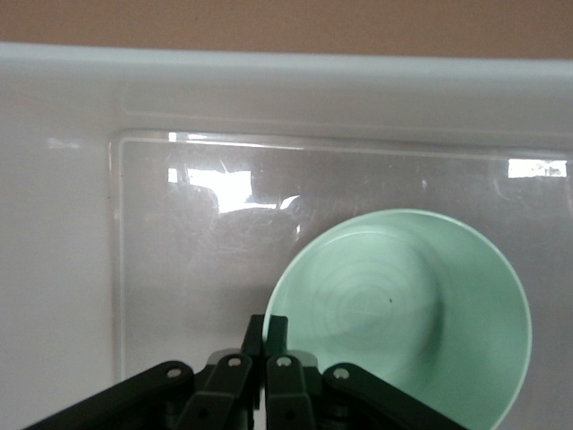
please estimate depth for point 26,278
The depth is 17.5 cm.

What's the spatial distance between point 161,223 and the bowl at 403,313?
~14.7 cm

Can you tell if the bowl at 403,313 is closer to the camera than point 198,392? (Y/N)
N

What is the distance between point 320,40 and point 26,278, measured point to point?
It comes to 19.3 cm.

